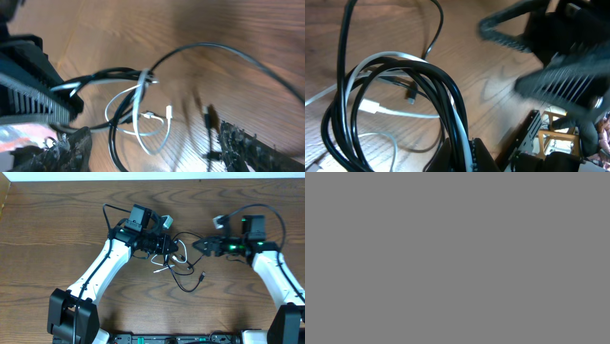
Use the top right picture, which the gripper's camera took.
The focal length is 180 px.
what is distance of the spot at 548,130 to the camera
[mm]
1771 millimetres
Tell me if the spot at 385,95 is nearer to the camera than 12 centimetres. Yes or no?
No
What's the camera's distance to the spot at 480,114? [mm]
389 millimetres
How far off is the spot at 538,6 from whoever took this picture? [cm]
16.9 centimetres
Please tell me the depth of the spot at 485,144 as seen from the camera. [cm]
40.3 centimetres
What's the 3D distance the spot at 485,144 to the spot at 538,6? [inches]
12.5 inches
